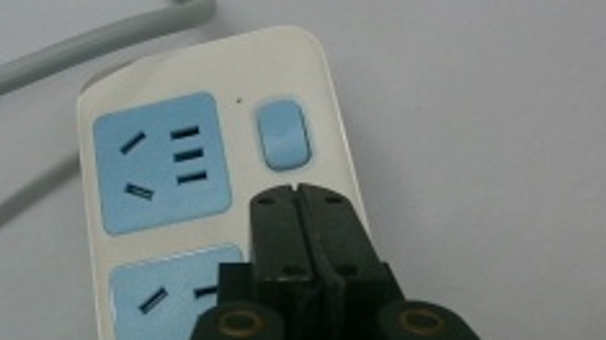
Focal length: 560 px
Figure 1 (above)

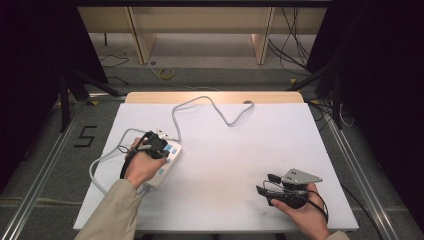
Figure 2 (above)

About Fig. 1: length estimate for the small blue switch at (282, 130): 1.9 cm
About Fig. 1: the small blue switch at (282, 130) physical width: 1.1 cm
